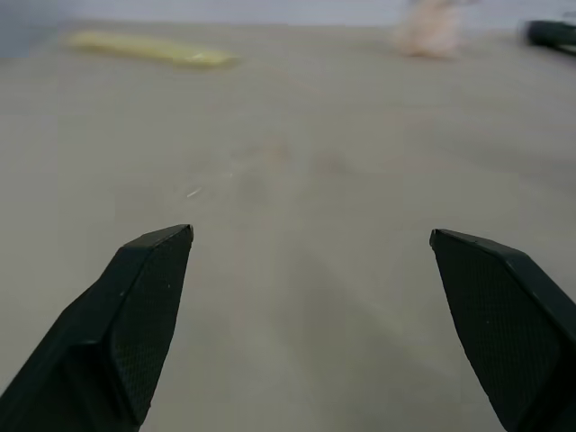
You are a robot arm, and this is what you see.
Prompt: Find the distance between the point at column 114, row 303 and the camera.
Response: About 6.1 cm

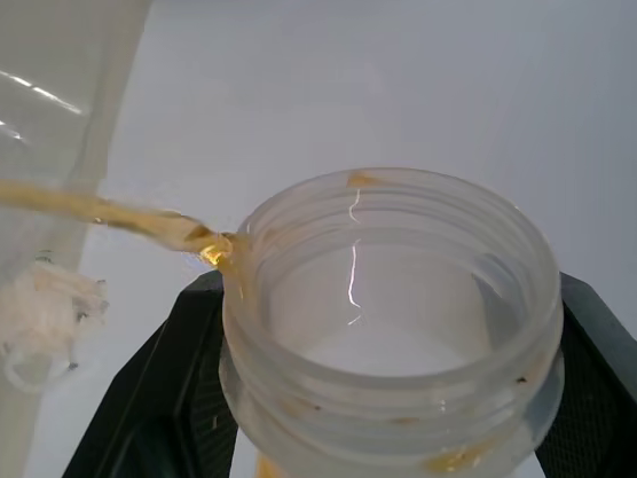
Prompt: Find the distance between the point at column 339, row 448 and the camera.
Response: About 6.3 cm

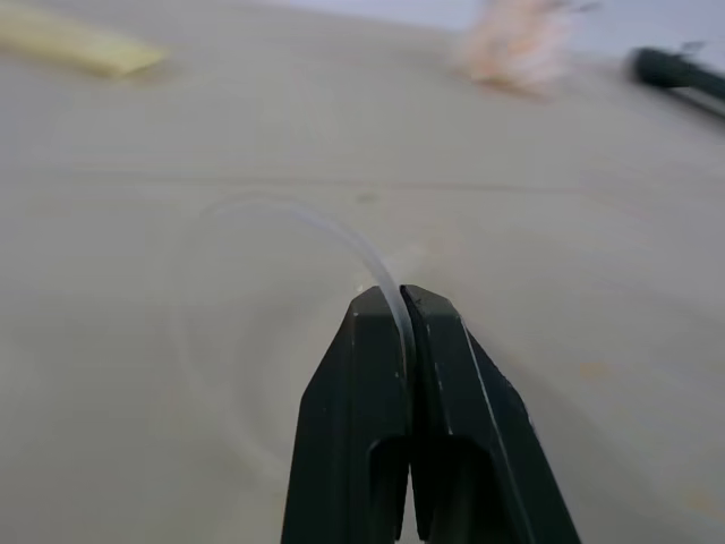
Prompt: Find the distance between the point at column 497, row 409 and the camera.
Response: About 6.2 cm

